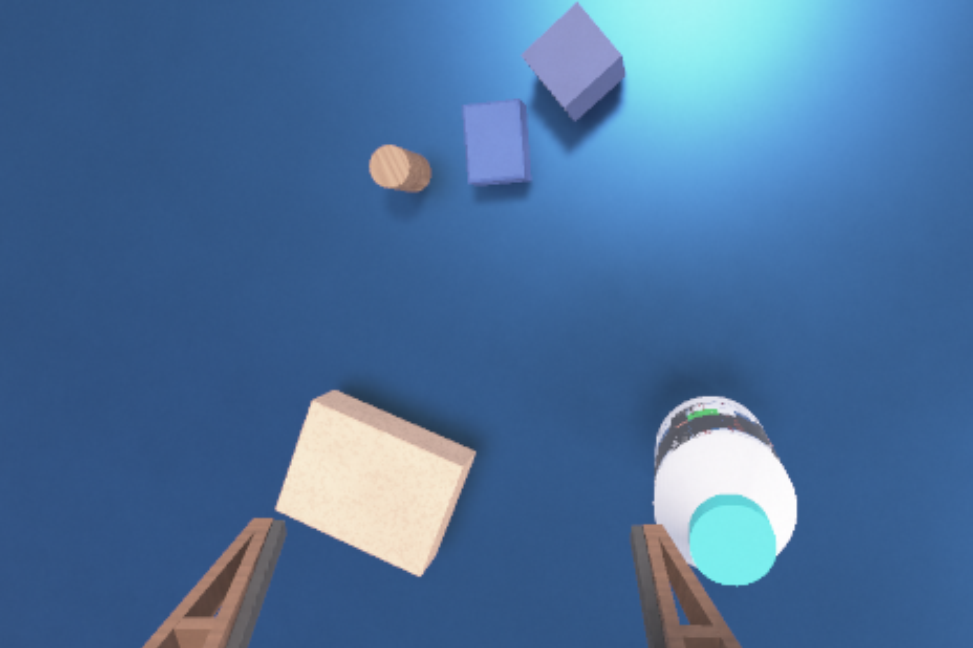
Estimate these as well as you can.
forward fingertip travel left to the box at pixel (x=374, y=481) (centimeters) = 19.4
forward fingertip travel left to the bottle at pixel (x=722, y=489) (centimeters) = 10.5
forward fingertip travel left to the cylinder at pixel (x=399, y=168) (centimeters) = 24.9
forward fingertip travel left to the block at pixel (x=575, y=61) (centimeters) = 24.6
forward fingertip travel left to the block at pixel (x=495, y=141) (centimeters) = 25.8
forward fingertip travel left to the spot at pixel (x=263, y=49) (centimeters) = 32.3
